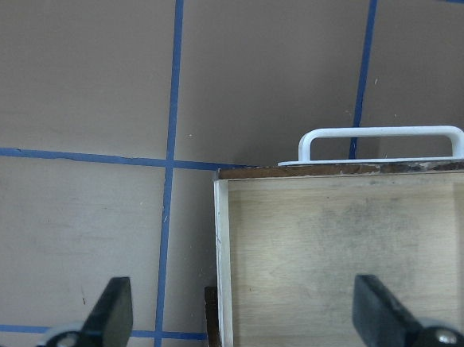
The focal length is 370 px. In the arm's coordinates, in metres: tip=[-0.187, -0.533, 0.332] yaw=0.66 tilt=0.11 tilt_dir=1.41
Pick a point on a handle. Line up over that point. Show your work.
Handle: pixel (452, 133)
Where the gripper would land: (218, 207)
Offset right in the image ≈ 0.228 m
Offset up in the image ≈ 0.062 m
Image right, in the arm's axes = (cos(yaw), sin(yaw)) = (cos(0.66), sin(0.66)) = (0.790, 0.613)
Image up, in the arm's axes = (-sin(yaw), cos(yaw)) = (-0.613, 0.790)
Move = offset right · image right + offset up · image up = 0.228 · (0.790, 0.613) + 0.062 · (-0.613, 0.790) = (0.142, 0.189) m
Goal = tip + move = (-0.187, -0.533) + (0.142, 0.189) = (-0.045, -0.344) m
Length of the move = √(0.142² + 0.189²) = 0.236 m
Already lined up (within 0.02 m)? 0.236 ≥ 0.02, so no
